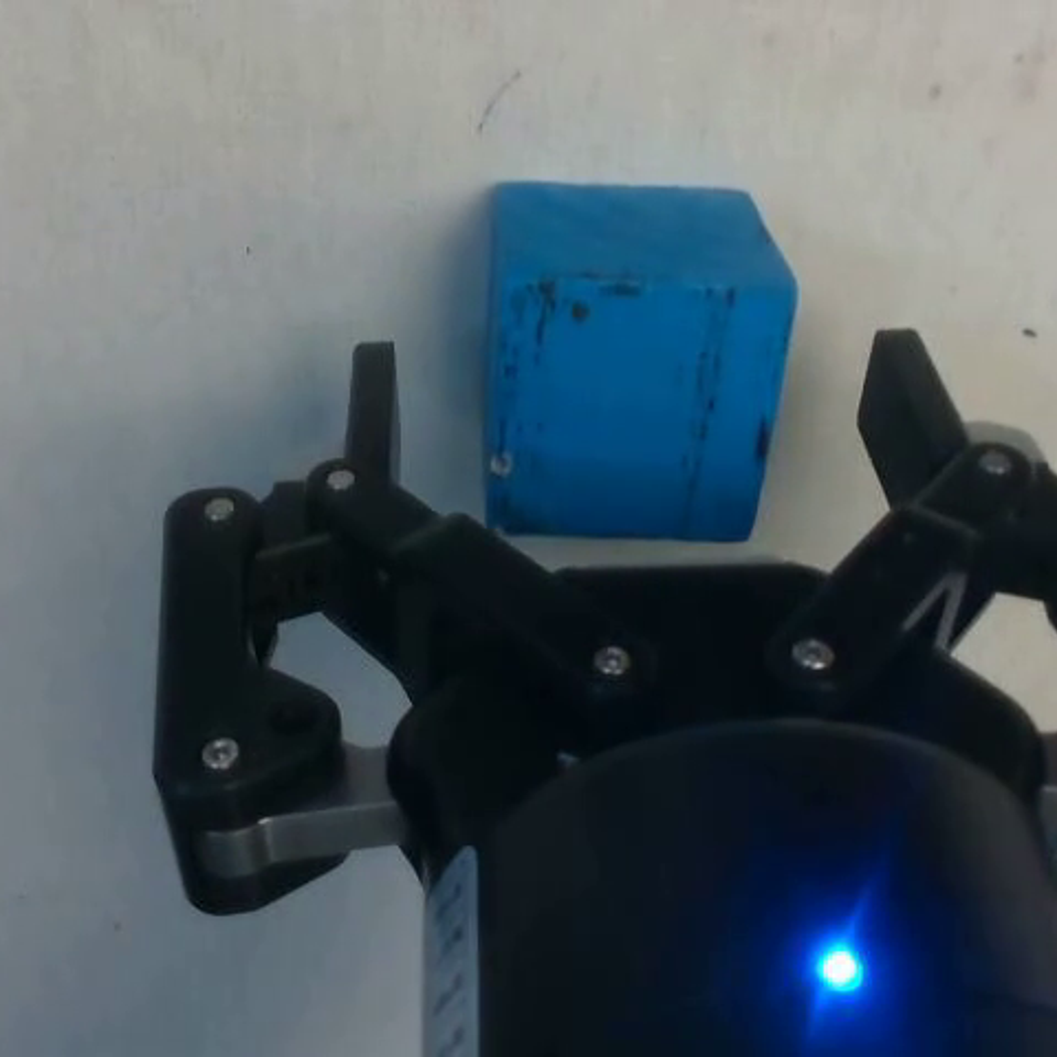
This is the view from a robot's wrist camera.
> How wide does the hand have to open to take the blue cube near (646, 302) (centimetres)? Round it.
Just about 5 centimetres.
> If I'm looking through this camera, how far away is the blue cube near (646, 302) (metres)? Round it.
Estimated at 0.22 metres.
